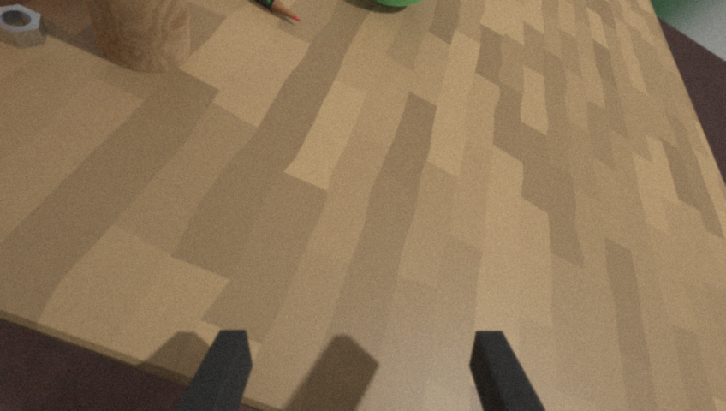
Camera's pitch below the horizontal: 54 degrees
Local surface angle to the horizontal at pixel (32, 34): 90 degrees
